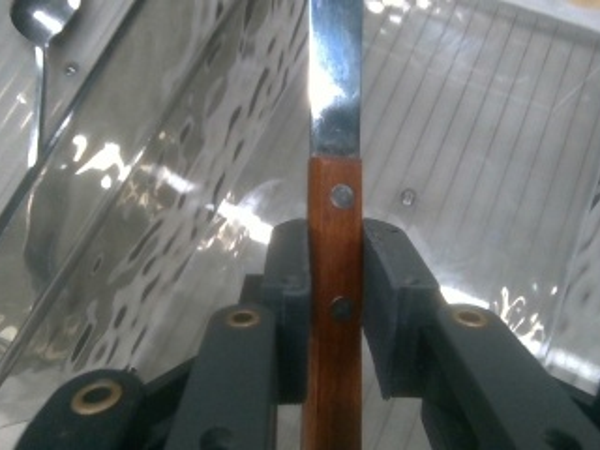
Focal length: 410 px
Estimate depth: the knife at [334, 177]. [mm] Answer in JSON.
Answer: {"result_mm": 85}
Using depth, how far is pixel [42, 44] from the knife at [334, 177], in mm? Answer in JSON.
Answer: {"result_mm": 210}
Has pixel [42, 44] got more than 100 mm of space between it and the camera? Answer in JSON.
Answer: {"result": true}
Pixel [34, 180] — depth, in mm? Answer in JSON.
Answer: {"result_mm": 110}
